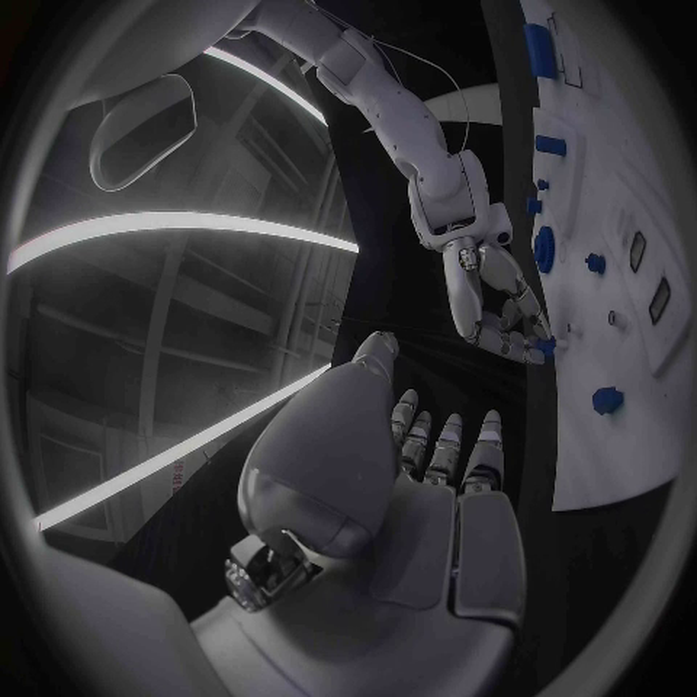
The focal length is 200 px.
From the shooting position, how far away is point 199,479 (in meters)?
0.696

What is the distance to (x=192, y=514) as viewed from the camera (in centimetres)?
57.3

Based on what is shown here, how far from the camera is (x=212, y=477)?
73.2 centimetres

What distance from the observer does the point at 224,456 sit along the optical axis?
2.690ft
